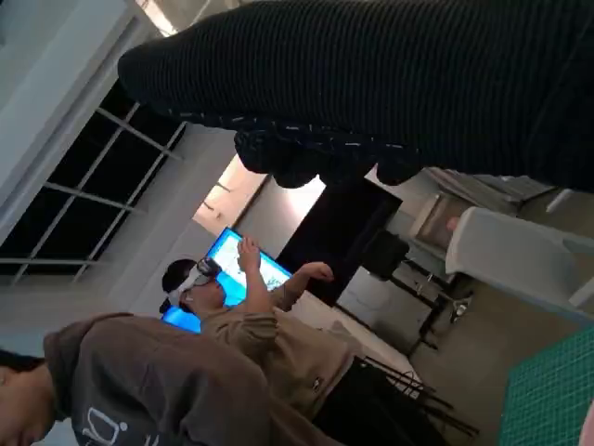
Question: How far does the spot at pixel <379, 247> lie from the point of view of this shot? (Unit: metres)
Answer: 3.87 meters

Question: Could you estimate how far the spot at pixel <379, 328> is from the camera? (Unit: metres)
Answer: 4.34 meters

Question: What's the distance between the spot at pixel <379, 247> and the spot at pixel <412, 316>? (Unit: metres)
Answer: 1.09 meters

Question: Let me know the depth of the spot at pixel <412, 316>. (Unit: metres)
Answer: 4.36 meters

